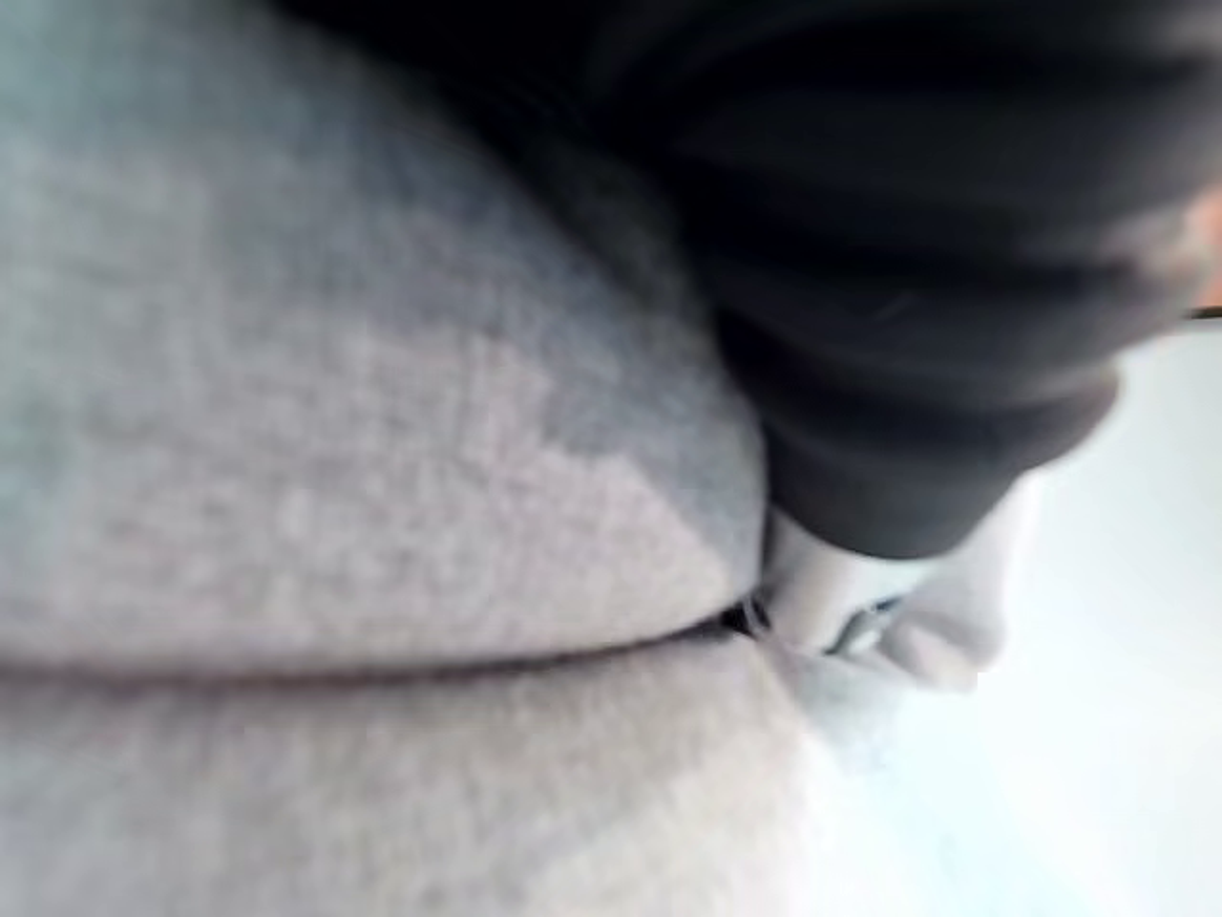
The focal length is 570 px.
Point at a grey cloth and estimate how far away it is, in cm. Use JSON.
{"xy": [337, 415], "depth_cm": 5.2}
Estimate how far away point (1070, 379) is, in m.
0.061
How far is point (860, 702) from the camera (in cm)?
10.3
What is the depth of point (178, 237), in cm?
4.5
